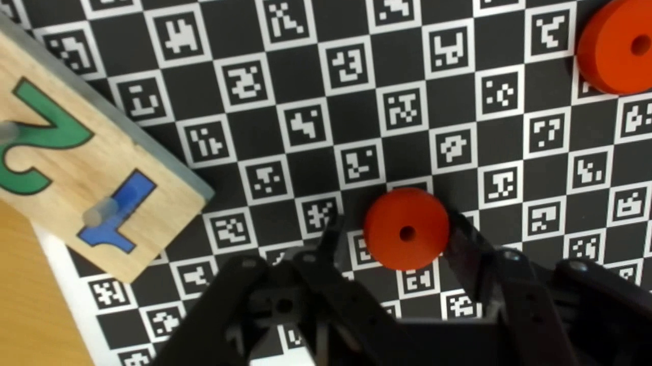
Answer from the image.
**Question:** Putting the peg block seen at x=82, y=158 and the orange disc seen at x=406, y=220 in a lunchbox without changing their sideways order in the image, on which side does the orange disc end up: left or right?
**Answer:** right

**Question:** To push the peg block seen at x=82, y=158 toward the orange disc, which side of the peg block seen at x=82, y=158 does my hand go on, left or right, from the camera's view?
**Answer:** left

